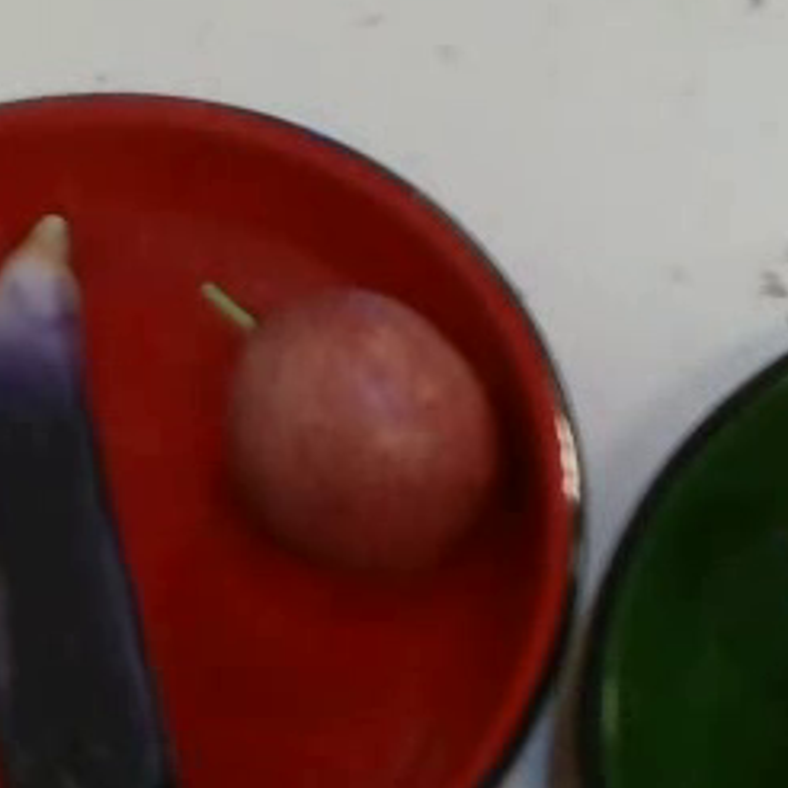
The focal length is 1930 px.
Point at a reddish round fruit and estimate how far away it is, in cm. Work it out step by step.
Location: (363, 456)
Edge pixels: (254, 331), (460, 537)
Span in the image = sqrt((460 - 254)^2 + (537 - 331)^2) = 291 px
Physical span: about 6.5 cm
Depth = focal length * physical span / span in the image = 1930 * 6.5 / 291 = 43.1 cm
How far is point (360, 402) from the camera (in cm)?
41.5
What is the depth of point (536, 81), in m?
0.525
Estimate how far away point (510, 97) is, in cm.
52.3
